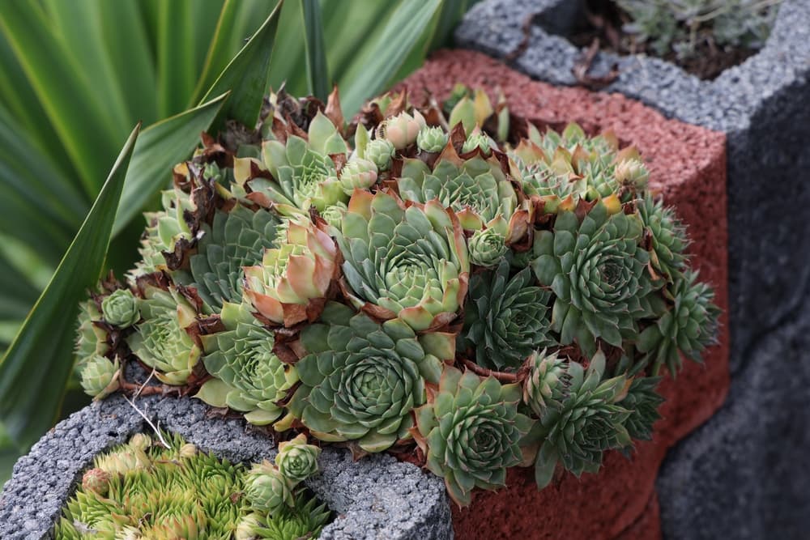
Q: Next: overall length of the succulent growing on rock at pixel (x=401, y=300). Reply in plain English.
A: It comes to about 12.4 inches.
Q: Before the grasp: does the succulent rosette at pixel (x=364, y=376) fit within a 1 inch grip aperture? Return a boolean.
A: false
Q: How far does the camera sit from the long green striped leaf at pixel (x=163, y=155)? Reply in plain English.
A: Roughly 30.3 inches from the viewpoint.
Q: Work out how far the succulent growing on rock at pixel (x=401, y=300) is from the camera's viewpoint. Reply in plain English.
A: Maybe 25.5 inches.
